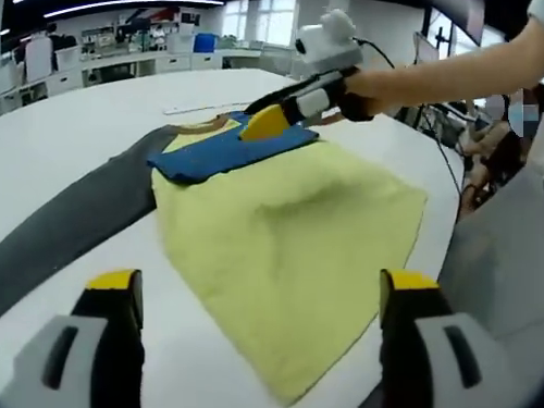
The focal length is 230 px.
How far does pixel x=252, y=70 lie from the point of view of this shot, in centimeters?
113.5 cm.

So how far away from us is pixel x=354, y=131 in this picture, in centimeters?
53.8 cm.

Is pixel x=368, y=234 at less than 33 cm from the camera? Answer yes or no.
Yes.

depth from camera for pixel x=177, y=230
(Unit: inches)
8.6 in.

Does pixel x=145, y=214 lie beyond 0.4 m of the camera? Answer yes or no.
No.

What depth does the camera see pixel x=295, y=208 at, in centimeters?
27.4 cm.

